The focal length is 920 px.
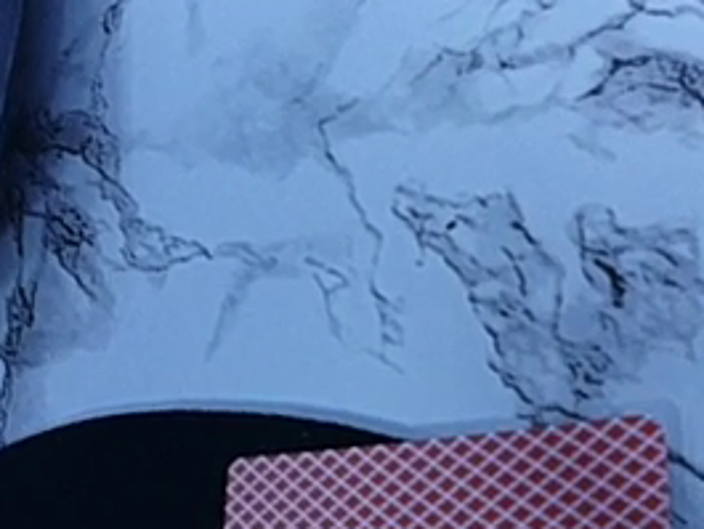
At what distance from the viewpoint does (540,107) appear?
0.578 feet

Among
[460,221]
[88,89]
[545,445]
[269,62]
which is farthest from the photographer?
[88,89]

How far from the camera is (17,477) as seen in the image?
22.3 centimetres

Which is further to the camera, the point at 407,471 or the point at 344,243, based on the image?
the point at 344,243

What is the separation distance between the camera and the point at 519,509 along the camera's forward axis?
14.5 centimetres

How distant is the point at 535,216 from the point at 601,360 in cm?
3.2

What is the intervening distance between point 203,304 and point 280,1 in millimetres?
85

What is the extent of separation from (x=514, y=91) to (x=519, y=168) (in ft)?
0.060

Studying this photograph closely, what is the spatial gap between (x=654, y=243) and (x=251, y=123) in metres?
0.110

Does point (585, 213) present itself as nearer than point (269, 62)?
Yes

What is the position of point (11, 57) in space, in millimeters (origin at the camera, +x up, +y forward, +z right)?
(64, 264, -105)

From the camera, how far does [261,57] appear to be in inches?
9.14

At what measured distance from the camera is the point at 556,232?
0.537ft

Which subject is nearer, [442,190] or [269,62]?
[442,190]

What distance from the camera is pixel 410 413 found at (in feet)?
0.548

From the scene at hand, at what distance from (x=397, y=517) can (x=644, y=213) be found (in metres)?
0.069

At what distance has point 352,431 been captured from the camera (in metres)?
0.170

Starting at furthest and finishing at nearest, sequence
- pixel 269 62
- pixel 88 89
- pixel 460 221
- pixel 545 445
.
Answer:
pixel 88 89
pixel 269 62
pixel 460 221
pixel 545 445

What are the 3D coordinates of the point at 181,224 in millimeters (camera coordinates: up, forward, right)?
(10, 225, -42)

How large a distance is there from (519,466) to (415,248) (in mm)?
51

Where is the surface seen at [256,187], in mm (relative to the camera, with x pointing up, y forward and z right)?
(18, 214, -22)

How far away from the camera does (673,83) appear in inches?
6.34

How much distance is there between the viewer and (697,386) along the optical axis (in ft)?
0.453
